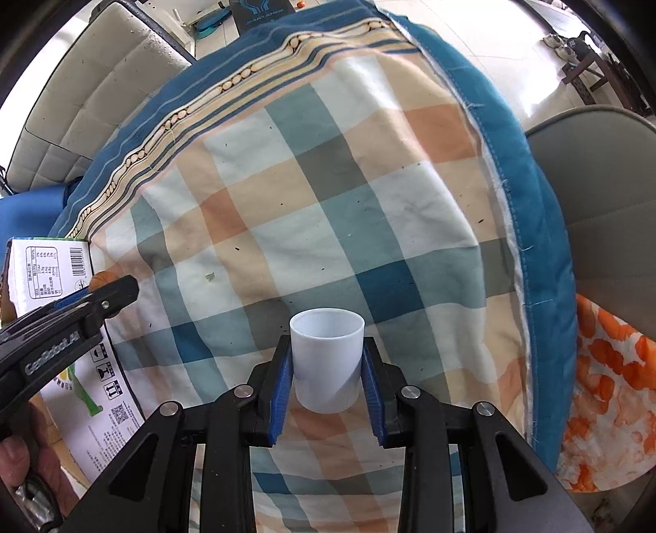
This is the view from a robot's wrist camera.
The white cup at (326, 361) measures 3.0 cm across.
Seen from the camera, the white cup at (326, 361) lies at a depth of 9.8 cm.
